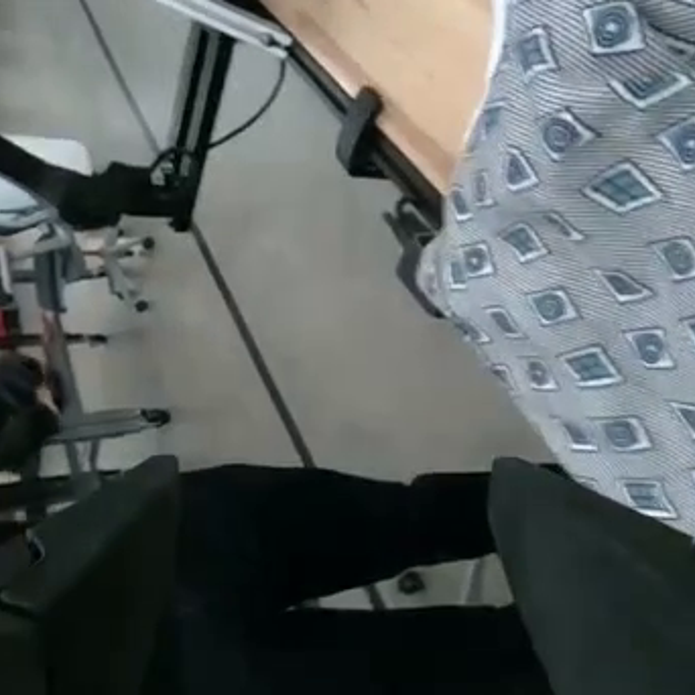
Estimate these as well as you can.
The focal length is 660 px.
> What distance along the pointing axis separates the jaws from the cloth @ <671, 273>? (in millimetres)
About 117mm along the axis.
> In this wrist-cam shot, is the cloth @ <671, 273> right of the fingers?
yep
